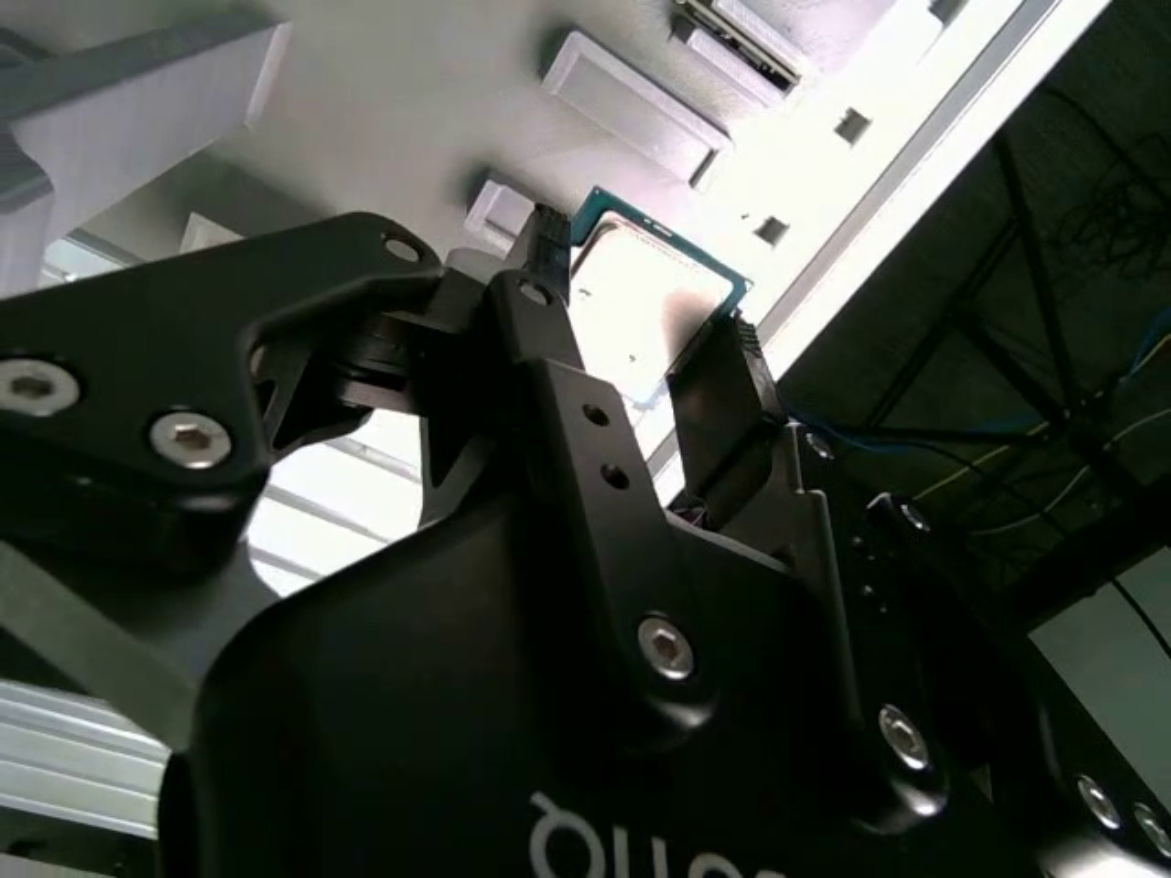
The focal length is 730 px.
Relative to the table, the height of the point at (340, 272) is 5.6 inches.
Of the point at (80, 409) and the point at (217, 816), the point at (80, 409) is lower.
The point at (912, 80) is 0.0 inches above the table.
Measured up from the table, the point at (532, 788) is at 8.0 inches.
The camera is 9.2 inches above the table.
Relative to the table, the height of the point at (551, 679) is 7.6 inches.
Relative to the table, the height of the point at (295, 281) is 5.8 inches.
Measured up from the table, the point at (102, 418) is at 7.1 inches.
